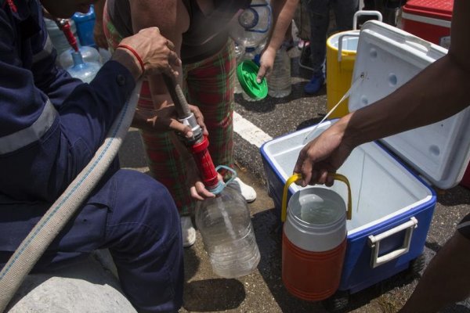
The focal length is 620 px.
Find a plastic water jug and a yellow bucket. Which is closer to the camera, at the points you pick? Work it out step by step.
Plastic water jug: at (314, 239), depth ≈ 154.8 cm
Yellow bucket: at (340, 69), depth ≈ 220.9 cm
Depths: 154.8 < 220.9
Answer: plastic water jug
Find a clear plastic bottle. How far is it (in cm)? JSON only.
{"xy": [228, 233], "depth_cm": 191.0}
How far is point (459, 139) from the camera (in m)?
1.63
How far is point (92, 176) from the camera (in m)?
1.32
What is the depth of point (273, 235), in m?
2.06
